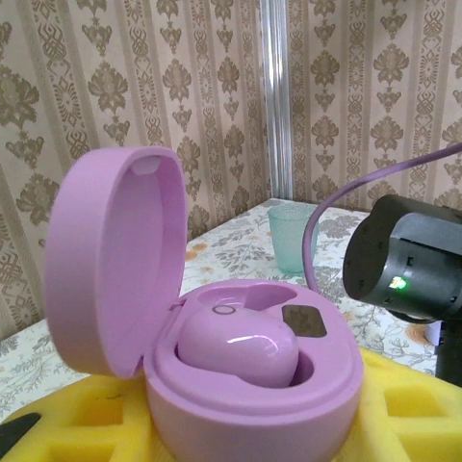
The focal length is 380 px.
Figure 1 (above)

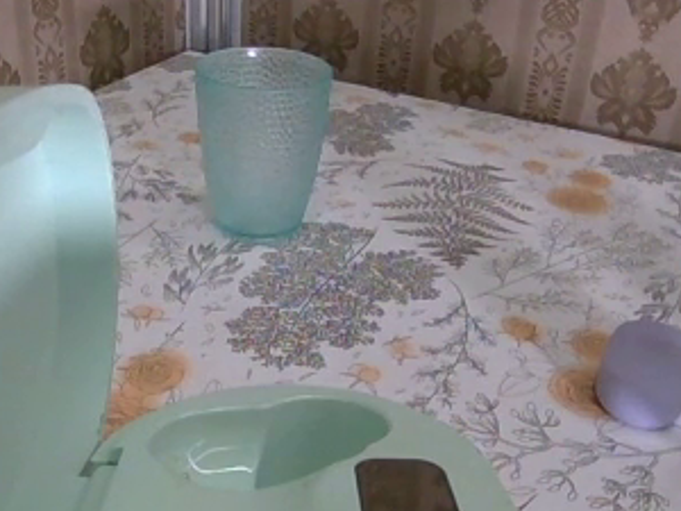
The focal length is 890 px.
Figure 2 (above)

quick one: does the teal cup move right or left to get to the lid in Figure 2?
left

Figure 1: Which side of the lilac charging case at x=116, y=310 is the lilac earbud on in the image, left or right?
right

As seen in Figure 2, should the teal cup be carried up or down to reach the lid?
down

